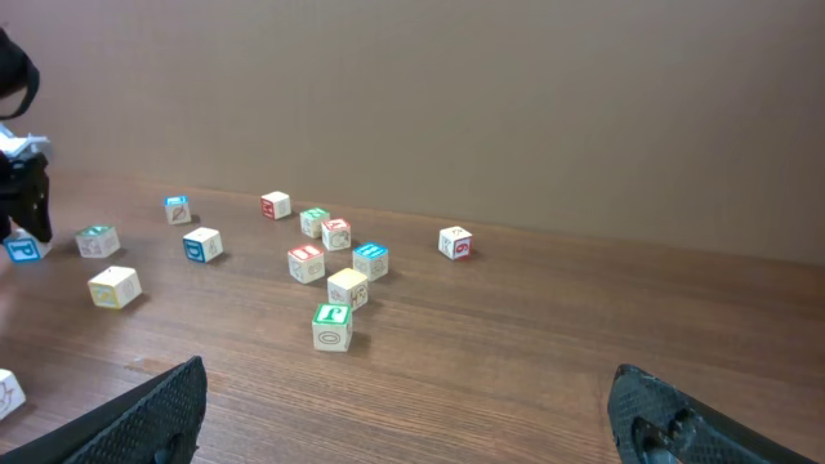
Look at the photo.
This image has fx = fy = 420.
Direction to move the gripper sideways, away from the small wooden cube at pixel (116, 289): right.
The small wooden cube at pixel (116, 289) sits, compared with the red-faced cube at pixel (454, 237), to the left in the photo.
